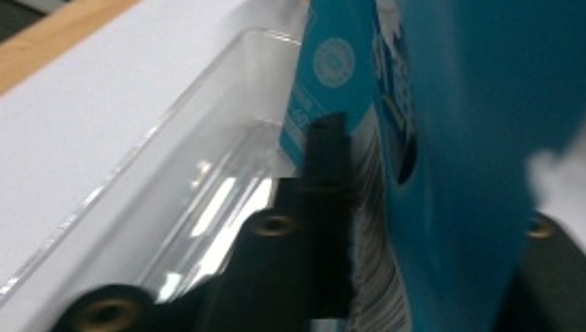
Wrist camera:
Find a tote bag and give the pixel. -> not visible
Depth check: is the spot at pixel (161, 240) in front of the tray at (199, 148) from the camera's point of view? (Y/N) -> Y
